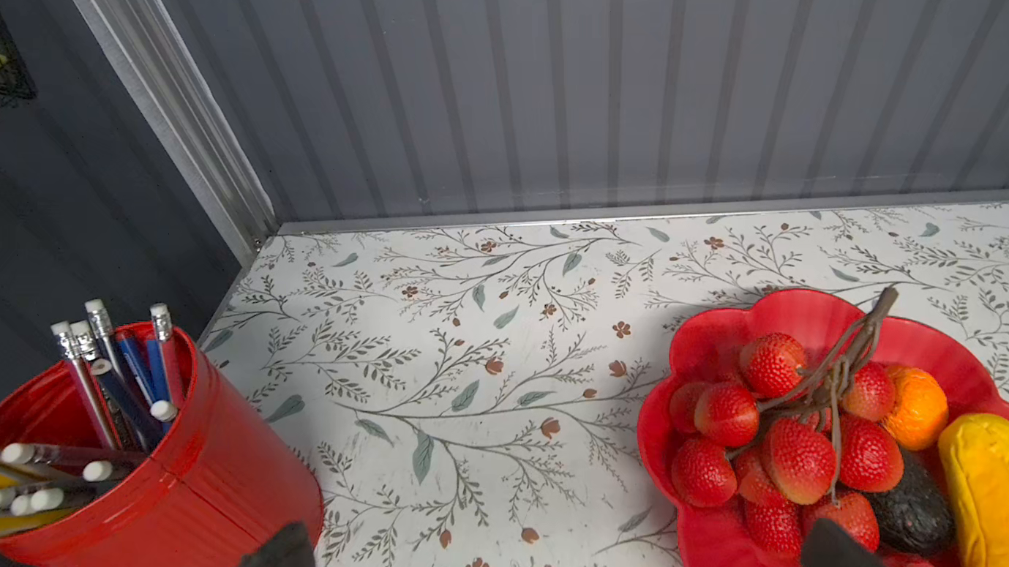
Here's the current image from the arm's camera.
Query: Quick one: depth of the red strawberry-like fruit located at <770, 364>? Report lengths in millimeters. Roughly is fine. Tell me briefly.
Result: It's about 281 mm away.
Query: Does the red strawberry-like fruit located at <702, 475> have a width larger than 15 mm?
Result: Yes
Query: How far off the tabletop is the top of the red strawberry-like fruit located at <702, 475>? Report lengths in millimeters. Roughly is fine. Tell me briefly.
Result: It reaches 65 mm.
